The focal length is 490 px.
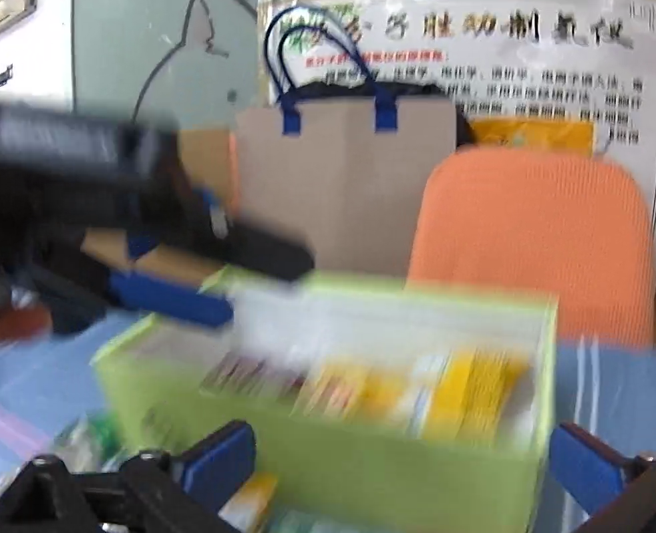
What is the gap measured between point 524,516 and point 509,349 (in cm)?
15.9

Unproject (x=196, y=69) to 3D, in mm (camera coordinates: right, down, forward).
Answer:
(-385, -554, 1299)

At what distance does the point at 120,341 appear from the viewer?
33.4cm

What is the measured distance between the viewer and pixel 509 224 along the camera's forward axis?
68.4 cm

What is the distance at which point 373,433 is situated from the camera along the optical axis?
0.220 m

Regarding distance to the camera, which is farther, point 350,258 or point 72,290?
point 350,258

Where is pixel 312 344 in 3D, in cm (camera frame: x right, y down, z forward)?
(-1.4, 6.5, 41.8)

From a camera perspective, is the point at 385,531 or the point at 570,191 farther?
the point at 570,191

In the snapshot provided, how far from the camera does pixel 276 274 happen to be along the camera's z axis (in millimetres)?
162

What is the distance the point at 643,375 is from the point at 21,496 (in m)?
0.450

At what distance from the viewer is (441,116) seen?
816mm

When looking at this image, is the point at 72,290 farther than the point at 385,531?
No

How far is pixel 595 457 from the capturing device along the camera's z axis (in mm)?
96

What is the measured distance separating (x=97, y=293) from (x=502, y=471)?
195mm

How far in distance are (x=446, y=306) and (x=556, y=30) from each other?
791 millimetres

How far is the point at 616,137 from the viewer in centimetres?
87.2

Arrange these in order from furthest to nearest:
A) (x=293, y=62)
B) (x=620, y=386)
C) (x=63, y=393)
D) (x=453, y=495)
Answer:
(x=293, y=62)
(x=63, y=393)
(x=620, y=386)
(x=453, y=495)

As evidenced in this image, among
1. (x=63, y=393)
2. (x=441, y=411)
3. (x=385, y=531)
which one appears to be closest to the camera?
(x=385, y=531)

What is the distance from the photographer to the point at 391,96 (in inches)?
32.89

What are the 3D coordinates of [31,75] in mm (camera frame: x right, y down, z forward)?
(-1219, -776, 1648)

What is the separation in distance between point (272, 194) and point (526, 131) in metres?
0.524

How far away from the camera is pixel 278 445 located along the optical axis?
251 millimetres

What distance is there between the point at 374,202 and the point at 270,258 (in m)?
0.736
